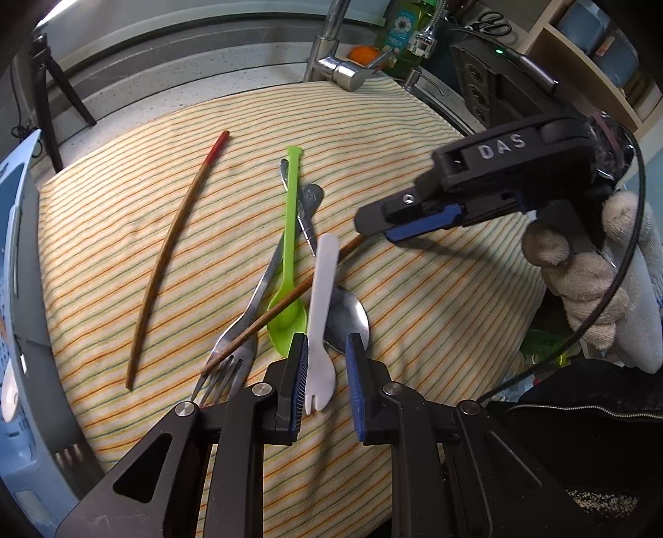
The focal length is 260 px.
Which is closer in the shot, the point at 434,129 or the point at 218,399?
the point at 218,399

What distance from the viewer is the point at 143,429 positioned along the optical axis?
0.322 feet

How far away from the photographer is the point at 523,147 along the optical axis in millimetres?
67

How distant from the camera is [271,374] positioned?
0.09 m

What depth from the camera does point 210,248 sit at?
157 millimetres

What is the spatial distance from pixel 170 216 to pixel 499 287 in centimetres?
29.3

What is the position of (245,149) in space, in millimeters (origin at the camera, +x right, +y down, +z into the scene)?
(-71, -110, 198)

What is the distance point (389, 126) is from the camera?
0.26 meters

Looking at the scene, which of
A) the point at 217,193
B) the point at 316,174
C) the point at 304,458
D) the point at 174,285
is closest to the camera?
the point at 304,458

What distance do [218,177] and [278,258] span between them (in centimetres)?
8.7

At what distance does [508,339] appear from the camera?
18.9cm

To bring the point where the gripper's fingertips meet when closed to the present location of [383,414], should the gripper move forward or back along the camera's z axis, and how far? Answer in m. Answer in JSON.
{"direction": "back", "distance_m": 0.061}

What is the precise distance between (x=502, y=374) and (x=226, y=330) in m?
0.23

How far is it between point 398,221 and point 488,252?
145mm

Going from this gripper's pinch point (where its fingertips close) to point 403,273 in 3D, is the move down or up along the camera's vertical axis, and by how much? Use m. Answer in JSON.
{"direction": "up", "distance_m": 0.035}

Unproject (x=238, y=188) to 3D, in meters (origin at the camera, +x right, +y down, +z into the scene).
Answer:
(-0.068, -0.066, 0.180)

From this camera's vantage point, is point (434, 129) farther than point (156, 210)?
Yes

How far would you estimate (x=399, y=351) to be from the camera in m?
0.16

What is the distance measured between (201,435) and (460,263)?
0.22 metres

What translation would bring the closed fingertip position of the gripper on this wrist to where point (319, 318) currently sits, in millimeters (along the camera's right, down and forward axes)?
(-4, -10, 14)

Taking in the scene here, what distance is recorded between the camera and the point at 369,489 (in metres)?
0.12

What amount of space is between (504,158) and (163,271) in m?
0.19

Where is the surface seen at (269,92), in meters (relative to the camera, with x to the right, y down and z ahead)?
(-0.068, -0.216, 0.240)

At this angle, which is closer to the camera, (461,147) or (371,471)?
(461,147)

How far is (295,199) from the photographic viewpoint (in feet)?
0.60

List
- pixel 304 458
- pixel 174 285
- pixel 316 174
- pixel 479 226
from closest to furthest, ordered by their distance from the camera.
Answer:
1. pixel 304 458
2. pixel 174 285
3. pixel 316 174
4. pixel 479 226

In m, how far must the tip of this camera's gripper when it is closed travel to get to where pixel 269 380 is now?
0.05
